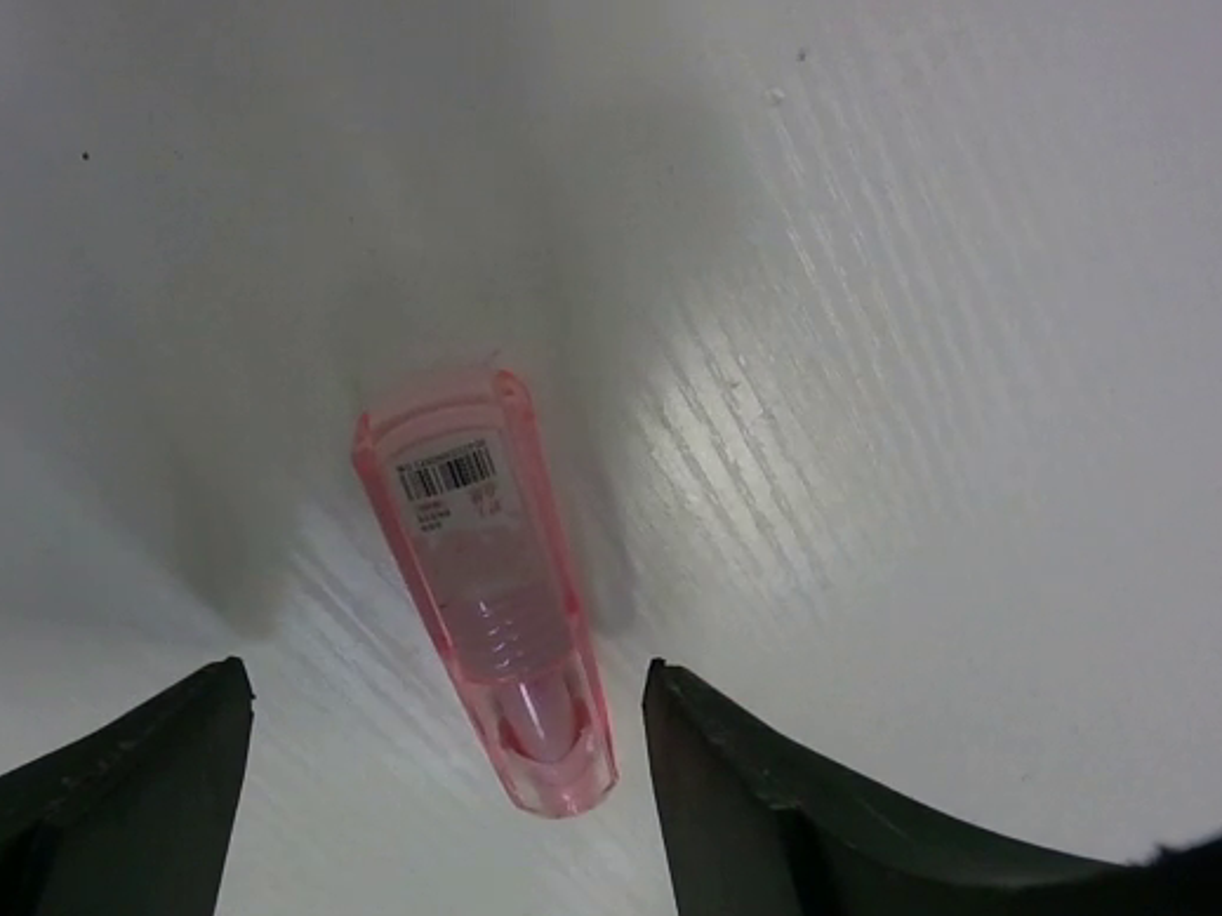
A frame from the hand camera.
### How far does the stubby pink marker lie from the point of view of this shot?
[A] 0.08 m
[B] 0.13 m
B

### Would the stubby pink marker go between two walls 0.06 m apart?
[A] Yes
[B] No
A

